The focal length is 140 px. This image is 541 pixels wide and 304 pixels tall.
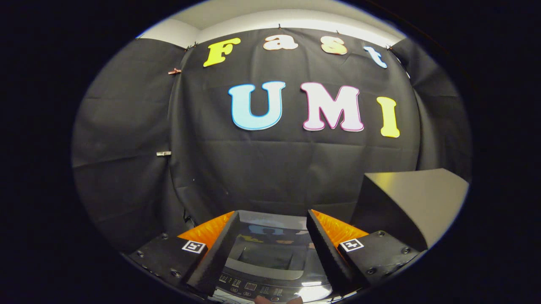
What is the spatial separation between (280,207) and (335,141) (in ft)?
1.770

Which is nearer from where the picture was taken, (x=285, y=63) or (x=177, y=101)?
(x=285, y=63)

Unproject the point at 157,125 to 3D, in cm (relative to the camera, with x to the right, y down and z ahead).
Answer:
(-81.8, -26.0, 68.6)

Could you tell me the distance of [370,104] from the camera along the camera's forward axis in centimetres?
63.4

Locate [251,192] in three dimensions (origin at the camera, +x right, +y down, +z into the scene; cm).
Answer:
(-13.2, 23.3, 78.6)

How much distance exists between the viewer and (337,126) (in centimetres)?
68.7

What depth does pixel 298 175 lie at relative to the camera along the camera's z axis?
747mm

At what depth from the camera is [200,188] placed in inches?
33.35

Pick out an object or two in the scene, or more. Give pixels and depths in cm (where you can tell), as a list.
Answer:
- dark grey box-like block [412, 196]
- control panel [253, 288]
- black cloth wall [261, 168]: 76.2 cm
- washing machine [271, 264]

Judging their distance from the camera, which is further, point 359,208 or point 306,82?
point 306,82

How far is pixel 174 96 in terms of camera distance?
73.6 cm

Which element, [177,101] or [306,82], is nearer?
[306,82]

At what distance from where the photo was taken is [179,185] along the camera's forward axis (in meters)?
0.825

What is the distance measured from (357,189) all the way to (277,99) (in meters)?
0.767

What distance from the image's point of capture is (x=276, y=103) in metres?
0.704

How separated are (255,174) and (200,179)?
399 mm

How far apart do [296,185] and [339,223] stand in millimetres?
659

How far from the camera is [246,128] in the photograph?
73.8 centimetres
